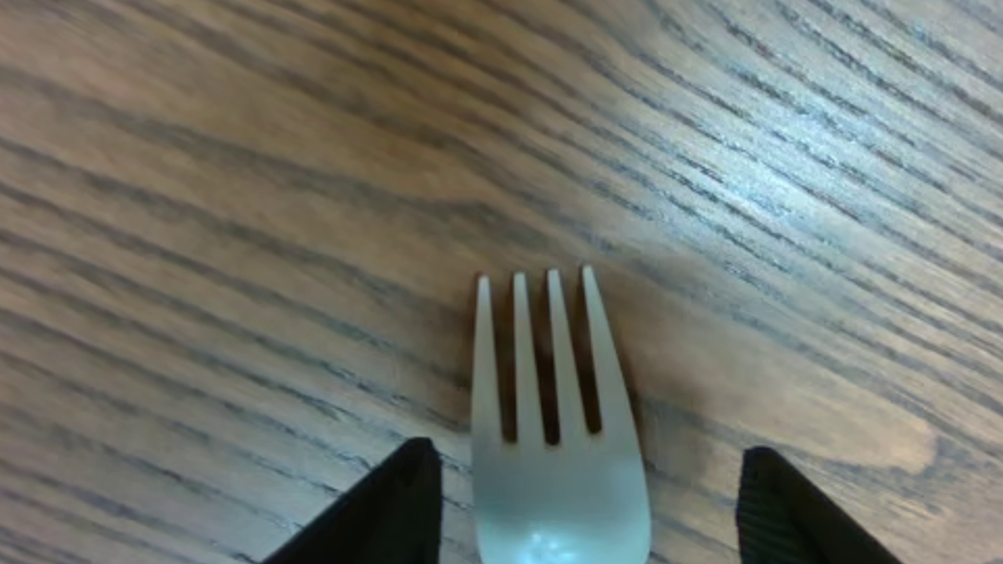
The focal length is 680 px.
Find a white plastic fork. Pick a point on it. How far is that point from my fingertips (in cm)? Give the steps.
Where the fingertips would meet: pixel (587, 470), depth ~ 9.5 cm
White plastic fork: pixel (560, 492), depth ~ 10.0 cm
Forward = object depth - fingertip depth = 10.0 - 9.5 = 0.5 cm
Right of the fingertips ~ -0.4 cm
Down from the fingertips ~ 0.5 cm
Straight-line distance = sqrt(forward**2 + right**2 + down**2) = sqrt(0.5**2 + (-0.4)**2 + 0.5**2) = 0.8 cm
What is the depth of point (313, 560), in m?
0.06
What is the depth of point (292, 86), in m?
0.10
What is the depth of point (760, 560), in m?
0.08
